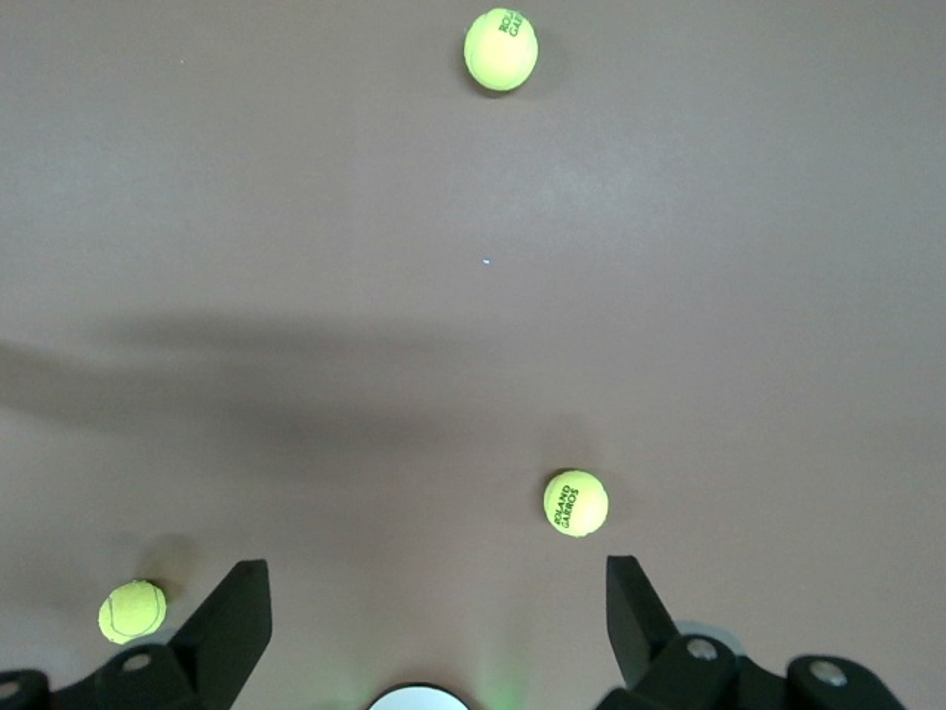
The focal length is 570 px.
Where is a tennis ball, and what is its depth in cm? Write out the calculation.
Position in the image: (500, 48)
Edges: (464, 50), (537, 50)
Apparent size = 537 - 464 = 73 px
Physical size ~ 6.7 cm
Distance from the camera = focal length * physical size / apparent size = 570 * 6.7 / 73 = 52.3 cm
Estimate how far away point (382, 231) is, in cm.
60.0
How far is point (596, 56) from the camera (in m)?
0.564
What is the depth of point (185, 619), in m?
0.688
